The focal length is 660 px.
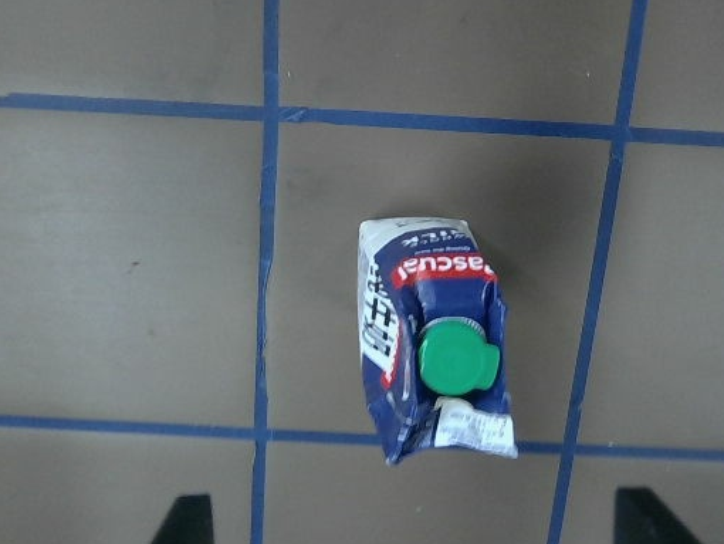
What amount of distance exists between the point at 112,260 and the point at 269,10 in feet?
0.67

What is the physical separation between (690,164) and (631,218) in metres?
0.05

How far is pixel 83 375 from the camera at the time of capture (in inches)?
19.37

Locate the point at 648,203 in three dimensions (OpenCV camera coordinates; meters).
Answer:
(0.199, -0.048, 0.460)

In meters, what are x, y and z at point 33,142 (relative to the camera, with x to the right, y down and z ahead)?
(-0.223, -0.088, 0.446)

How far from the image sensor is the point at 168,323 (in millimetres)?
482

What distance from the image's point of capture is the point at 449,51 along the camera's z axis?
43.2cm

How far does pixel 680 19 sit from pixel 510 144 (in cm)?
13.4

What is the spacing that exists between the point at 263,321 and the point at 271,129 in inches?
5.42

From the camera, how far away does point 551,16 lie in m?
0.43

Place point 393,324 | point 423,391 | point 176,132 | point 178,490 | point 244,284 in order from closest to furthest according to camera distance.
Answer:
point 423,391
point 393,324
point 176,132
point 244,284
point 178,490

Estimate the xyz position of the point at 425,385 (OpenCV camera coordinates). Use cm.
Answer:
(2.8, 5.0, 29.2)

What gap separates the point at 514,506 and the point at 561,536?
0.158ft

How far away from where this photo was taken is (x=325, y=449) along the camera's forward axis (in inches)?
20.08

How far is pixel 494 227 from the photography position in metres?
0.46

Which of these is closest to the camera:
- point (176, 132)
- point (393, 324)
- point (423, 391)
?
point (423, 391)

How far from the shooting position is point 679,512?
527 mm

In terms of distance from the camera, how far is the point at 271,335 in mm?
485

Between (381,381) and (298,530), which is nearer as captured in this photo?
(381,381)

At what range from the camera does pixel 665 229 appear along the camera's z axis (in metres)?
0.47

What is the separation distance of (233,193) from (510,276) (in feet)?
0.67

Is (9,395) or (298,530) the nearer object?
(9,395)

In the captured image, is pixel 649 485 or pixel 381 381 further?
pixel 649 485
